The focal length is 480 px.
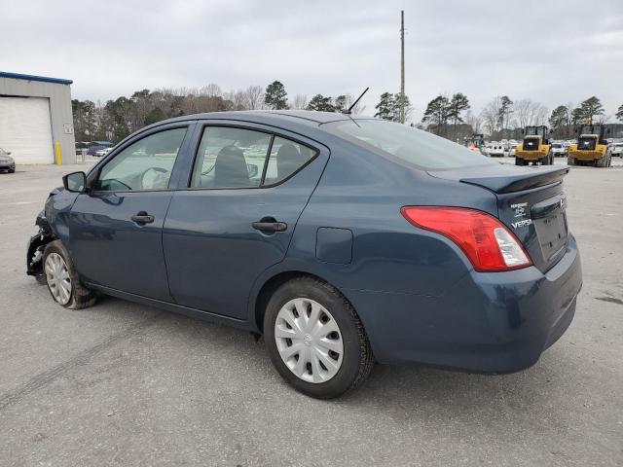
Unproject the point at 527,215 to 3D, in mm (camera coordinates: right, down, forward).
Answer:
(1043, -87, 2328)

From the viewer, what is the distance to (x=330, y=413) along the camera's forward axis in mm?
2584

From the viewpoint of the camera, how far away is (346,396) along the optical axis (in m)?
2.69

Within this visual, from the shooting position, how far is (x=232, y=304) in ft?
9.70

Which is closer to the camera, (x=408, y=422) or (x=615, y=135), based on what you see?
(x=408, y=422)

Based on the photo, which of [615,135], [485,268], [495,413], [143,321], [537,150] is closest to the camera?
[485,268]

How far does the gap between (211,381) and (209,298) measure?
0.51 m

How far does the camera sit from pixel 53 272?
13.9 feet

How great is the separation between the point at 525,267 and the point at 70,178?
3.48m

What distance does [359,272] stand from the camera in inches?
93.7

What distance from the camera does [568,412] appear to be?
257cm

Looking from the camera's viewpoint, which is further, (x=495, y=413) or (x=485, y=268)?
(x=495, y=413)

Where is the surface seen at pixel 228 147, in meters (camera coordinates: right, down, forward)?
(-0.53, -0.55, 3.09)

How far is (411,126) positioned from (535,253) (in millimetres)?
1696

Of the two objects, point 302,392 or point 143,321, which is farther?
point 143,321

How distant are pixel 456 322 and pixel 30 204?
11.7 meters

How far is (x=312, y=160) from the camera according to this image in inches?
106

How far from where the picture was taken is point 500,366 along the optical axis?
220 centimetres

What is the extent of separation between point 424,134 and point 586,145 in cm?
2940

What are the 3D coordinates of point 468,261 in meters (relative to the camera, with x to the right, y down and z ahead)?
(0.70, 0.12, 2.15)

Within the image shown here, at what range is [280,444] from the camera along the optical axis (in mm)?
2330

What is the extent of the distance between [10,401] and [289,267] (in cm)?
176

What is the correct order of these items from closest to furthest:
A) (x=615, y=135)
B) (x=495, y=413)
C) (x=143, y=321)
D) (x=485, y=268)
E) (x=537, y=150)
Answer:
(x=485, y=268) → (x=495, y=413) → (x=143, y=321) → (x=537, y=150) → (x=615, y=135)
